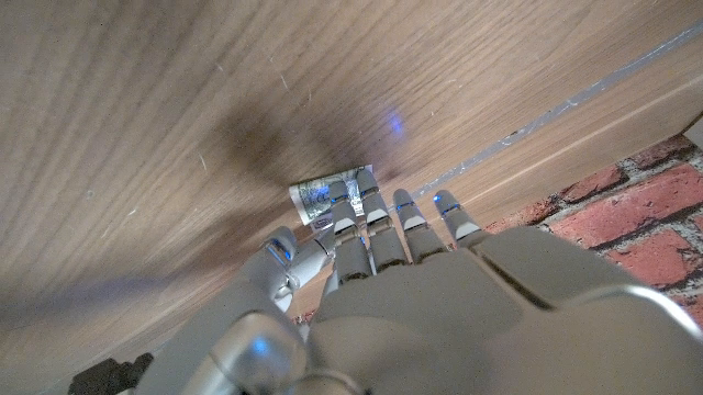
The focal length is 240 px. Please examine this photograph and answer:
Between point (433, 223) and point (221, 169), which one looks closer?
point (221, 169)

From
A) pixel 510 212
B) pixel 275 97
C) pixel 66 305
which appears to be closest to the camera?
pixel 275 97

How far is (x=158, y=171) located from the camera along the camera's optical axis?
13.8 centimetres

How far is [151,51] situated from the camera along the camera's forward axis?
9.3cm

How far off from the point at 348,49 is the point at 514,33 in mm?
95

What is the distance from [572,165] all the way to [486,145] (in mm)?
199

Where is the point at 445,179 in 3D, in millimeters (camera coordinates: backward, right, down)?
(-247, 100, -23)

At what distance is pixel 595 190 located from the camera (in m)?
0.379

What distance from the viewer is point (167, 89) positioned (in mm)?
105

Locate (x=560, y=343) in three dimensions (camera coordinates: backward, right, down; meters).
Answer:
(-0.046, 0.041, 0.025)

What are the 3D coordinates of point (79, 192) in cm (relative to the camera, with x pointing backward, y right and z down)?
(-13.3, -14.6, -0.6)

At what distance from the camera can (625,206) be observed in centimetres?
35.6

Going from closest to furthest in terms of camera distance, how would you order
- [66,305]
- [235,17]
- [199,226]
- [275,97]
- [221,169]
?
[235,17] < [275,97] < [221,169] < [199,226] < [66,305]

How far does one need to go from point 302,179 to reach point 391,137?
7.0 cm

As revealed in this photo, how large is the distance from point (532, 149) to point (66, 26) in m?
0.330

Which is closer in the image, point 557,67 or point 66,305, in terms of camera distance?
point 557,67

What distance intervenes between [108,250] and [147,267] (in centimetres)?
4.0

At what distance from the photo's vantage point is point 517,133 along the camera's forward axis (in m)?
0.216

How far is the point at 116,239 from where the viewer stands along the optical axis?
0.173 metres

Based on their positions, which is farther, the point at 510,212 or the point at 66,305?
the point at 510,212

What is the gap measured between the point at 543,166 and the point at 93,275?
461 mm

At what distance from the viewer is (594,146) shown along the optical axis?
0.292 meters

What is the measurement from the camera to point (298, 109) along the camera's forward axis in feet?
0.433
